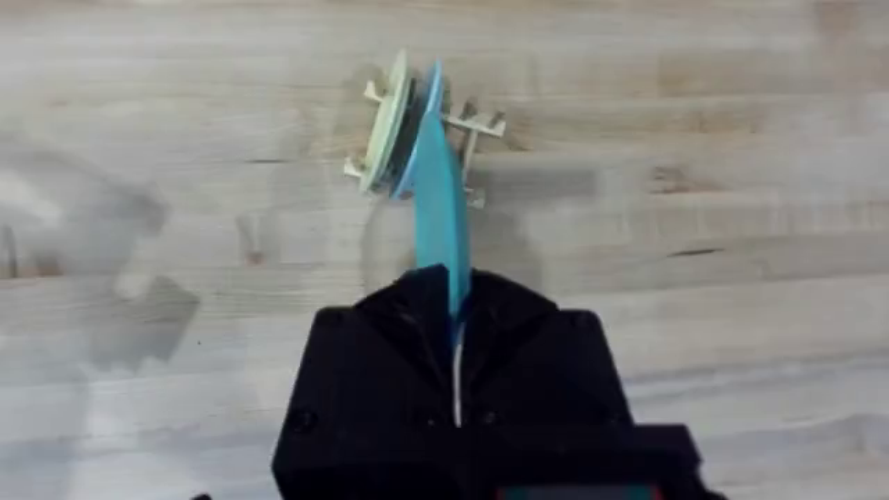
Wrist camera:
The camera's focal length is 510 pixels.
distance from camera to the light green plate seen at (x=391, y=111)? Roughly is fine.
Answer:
34 cm.
